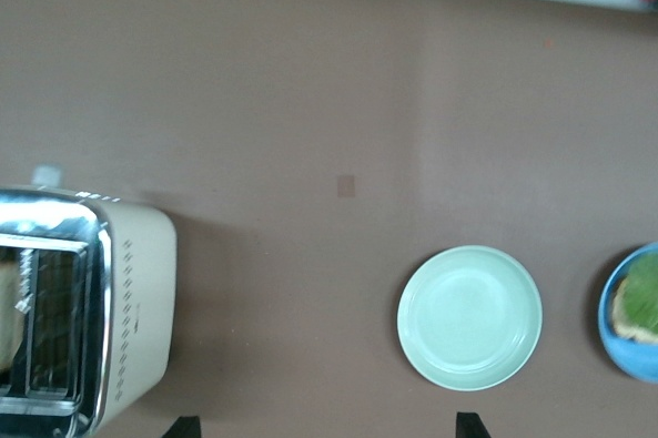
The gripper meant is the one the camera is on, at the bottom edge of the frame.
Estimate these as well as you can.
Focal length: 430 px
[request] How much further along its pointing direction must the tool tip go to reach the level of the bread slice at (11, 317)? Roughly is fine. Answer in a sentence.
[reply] Along where the gripper points, the separation between its tips and the bread slice at (11, 317) is 236 millimeters.
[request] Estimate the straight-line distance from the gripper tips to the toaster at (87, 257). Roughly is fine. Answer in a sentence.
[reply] The gap from the gripper tips to the toaster at (87, 257) is around 343 millimeters.
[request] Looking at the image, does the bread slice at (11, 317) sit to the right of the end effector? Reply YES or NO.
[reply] NO
